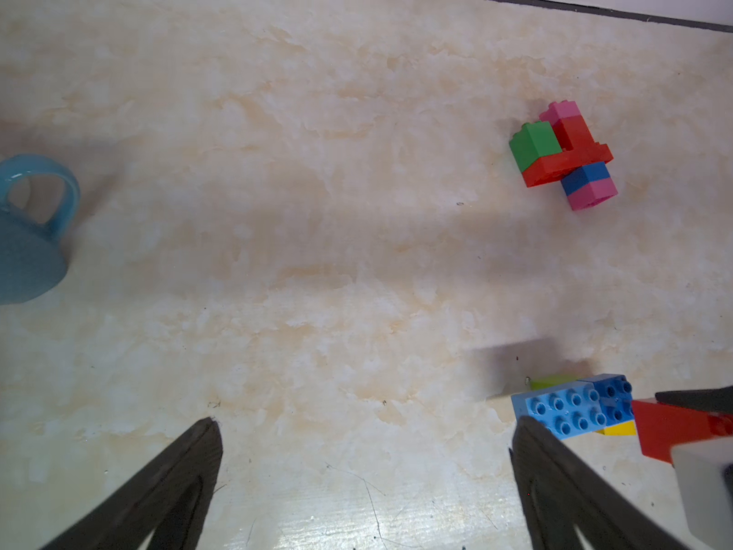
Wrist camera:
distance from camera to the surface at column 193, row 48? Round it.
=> 32 cm
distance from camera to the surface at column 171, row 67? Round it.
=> 31 cm
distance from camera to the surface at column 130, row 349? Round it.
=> 25 cm
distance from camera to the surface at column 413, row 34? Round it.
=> 38 cm
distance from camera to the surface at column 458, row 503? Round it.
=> 27 cm
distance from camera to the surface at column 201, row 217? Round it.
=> 28 cm
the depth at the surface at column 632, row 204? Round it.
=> 38 cm
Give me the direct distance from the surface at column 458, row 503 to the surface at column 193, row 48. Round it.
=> 49 cm
